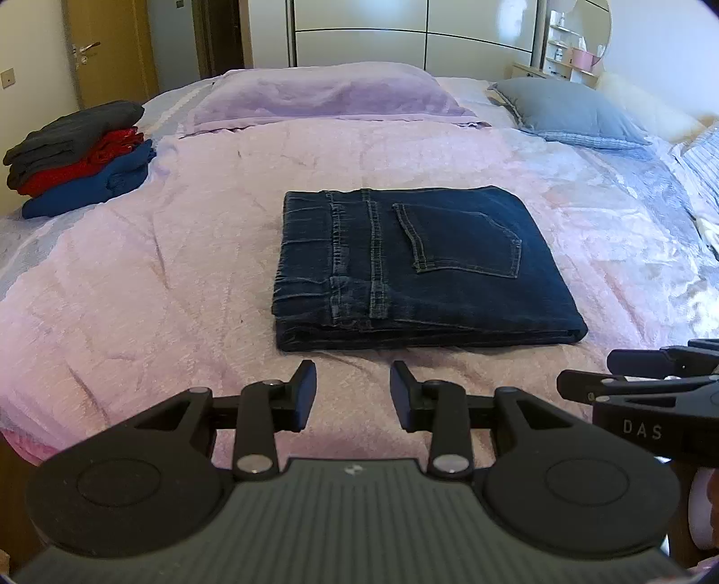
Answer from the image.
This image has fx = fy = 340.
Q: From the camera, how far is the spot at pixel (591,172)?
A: approximately 0.609 metres
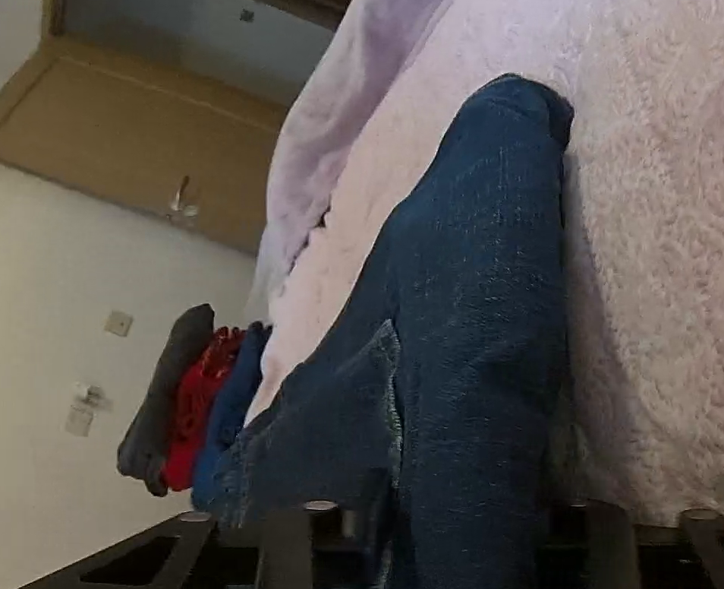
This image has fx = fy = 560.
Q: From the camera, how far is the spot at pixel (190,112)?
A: approximately 2.423 metres
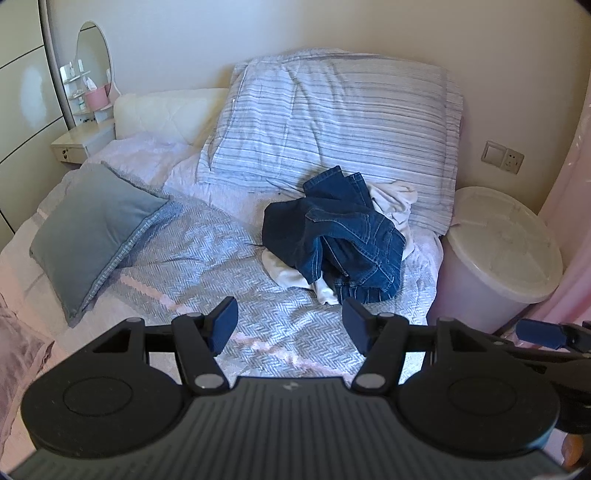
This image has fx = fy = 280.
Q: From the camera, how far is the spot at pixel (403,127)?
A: approximately 0.637 metres
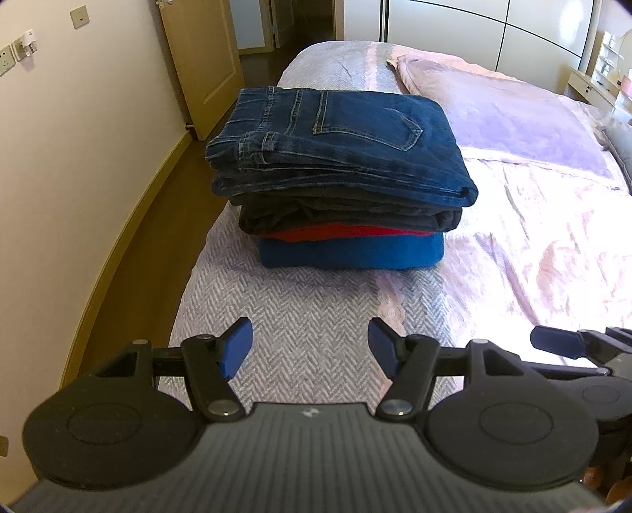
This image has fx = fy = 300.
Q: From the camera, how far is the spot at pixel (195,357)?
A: approximately 0.084 metres
